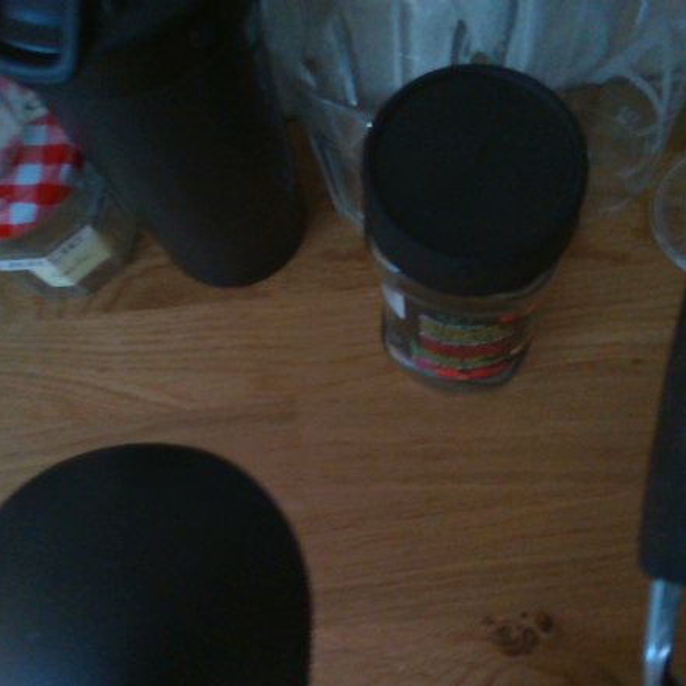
Relative to the camera, the dark-lidded jar @ [473, 152] sits at a depth of 278 millimeters.
Looking through the camera, the red checked lid @ [14, 204] is about 361 millimeters away.
Edge to edge, the dark-lidded jar @ [473, 152] spans 61 millimeters.
